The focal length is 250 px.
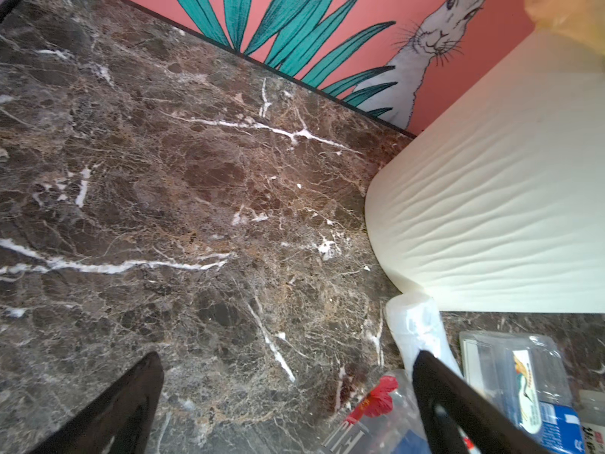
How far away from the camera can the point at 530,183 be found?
194 millimetres

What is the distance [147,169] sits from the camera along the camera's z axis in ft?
0.862

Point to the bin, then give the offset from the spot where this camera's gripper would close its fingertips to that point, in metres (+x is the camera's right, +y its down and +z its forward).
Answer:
(519, 196), offset (0.169, -0.070, 0.106)

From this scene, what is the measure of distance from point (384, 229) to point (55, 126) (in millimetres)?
377

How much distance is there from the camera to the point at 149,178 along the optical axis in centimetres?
26.0

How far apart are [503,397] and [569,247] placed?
8.55 inches

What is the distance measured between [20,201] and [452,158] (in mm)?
392

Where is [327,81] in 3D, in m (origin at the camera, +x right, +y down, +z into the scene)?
(0.042, -0.238, 0.443)

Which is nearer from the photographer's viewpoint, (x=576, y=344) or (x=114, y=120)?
(x=114, y=120)

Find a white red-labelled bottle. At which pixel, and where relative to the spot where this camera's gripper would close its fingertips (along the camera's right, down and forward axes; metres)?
(416,326), offset (0.125, 0.050, 0.183)

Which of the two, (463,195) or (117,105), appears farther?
(117,105)

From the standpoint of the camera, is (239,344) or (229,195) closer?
(239,344)

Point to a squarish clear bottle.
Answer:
[519,369]

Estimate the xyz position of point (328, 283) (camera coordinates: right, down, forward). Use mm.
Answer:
(30, 64, 314)

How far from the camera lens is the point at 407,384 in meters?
0.269

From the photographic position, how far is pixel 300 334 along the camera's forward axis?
28.0cm

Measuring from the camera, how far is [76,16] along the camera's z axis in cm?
28.1

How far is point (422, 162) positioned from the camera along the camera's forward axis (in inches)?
11.26

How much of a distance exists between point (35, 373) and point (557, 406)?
20.72 inches

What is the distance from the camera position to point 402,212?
30.5 centimetres
